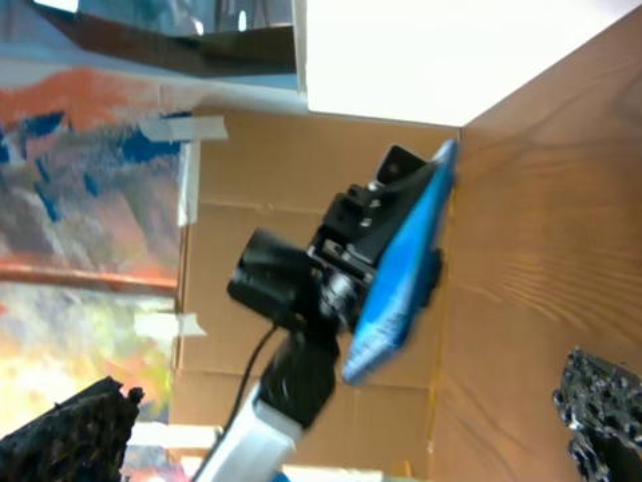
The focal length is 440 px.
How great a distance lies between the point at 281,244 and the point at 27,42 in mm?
908

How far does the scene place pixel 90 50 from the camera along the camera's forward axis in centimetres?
92.9

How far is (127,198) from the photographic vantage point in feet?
3.133

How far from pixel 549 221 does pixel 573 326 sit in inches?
5.81

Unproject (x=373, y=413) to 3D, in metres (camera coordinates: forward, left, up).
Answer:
(1.001, -0.122, -0.397)

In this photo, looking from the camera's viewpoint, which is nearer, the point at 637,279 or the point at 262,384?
the point at 262,384

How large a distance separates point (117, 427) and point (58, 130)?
1033 mm

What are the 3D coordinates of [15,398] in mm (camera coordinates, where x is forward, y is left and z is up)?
(970, 684, -352)

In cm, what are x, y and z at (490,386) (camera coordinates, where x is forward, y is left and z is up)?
(71.5, -28.1, -24.1)

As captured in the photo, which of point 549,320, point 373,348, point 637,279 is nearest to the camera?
point 373,348

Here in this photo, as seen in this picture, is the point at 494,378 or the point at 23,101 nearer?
the point at 494,378

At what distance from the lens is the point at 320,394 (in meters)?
0.363

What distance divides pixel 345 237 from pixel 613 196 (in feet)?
1.070

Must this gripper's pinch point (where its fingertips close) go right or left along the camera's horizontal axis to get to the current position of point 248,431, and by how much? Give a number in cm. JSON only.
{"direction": "left", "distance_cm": 6.1}

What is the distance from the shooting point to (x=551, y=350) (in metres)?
0.549

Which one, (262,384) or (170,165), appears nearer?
(262,384)

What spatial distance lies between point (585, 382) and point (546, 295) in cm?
55.3

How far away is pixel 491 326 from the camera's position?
0.730 metres

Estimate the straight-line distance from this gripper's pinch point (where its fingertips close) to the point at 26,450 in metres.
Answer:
0.054

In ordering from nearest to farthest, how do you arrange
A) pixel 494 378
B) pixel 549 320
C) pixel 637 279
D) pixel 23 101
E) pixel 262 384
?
pixel 262 384, pixel 637 279, pixel 549 320, pixel 494 378, pixel 23 101

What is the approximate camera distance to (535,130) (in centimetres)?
63.9

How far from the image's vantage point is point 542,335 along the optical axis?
1.881 ft

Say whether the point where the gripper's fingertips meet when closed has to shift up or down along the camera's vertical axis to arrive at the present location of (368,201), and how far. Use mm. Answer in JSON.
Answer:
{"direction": "up", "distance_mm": 64}

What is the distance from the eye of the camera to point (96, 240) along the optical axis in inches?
37.69

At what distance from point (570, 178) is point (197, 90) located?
758mm

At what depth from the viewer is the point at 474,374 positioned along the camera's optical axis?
2.566 ft

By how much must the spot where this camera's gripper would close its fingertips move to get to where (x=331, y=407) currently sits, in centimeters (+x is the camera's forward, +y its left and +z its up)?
(90.2, -2.3, -34.8)
